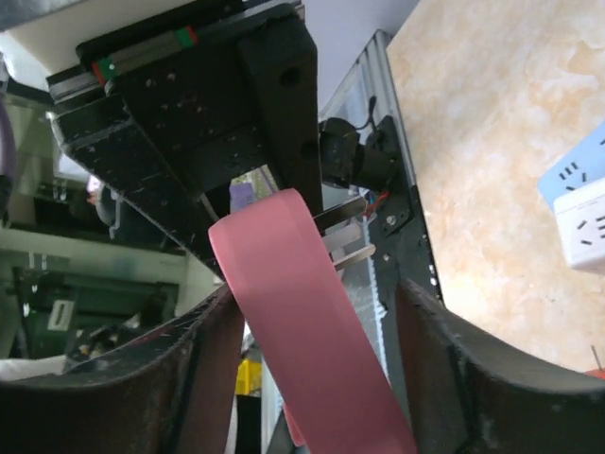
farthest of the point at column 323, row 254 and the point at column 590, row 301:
the point at column 590, row 301
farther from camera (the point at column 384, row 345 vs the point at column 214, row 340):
the point at column 384, row 345
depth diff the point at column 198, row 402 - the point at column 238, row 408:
-36.6 in
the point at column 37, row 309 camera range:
160.7 in
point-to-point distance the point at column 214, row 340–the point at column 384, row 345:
19.2 in
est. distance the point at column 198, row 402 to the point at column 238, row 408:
40.3 in
